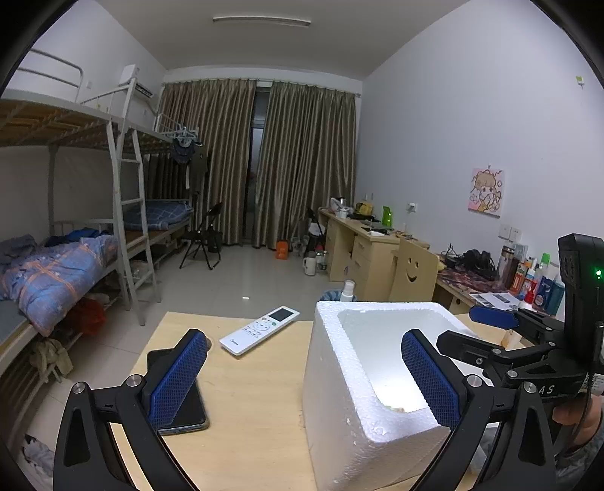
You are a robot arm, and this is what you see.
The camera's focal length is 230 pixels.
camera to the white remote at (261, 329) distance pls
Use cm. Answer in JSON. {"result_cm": 42.9}
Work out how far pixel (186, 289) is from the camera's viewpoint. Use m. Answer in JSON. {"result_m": 2.052}
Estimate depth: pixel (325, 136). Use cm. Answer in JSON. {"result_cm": 325.6}
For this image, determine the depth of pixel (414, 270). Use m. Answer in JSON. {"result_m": 1.059}
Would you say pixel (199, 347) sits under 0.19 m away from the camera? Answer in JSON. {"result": true}
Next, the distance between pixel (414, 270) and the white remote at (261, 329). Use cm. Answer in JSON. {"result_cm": 89.6}
